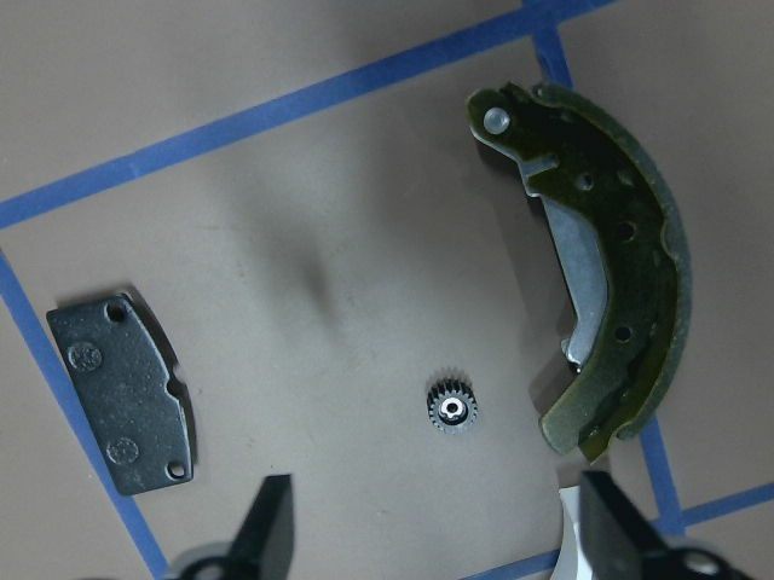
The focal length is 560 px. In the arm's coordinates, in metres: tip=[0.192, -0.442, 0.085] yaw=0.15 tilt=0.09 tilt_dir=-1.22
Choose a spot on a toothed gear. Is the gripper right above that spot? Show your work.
Toothed gear: at (452, 410)
Going straight down, the gripper lands at: (415, 380)
Error right in the picture ≈ 0.017 m
Error up in the picture ≈ -0.015 m
Picture right, in the arm's axes = (cos(yaw), sin(yaw)) = (cos(0.15), sin(0.15)) = (0.989, 0.149)
Picture up, in the arm's axes = (-sin(yaw), cos(yaw)) = (-0.149, 0.989)
Move = error right · picture right + error up · picture up = 0.017 · (0.989, 0.149) + (-0.015) · (-0.149, 0.989) = (0.019, -0.012) m
Target = tip + move = (0.192, -0.442) + (0.019, -0.012) = (0.211, -0.454) m
Length of the move = √(0.019² + (-0.012)²) = 0.022 m
Lined up (within 0.02 m)? 0.022 ≥ 0.02, so no
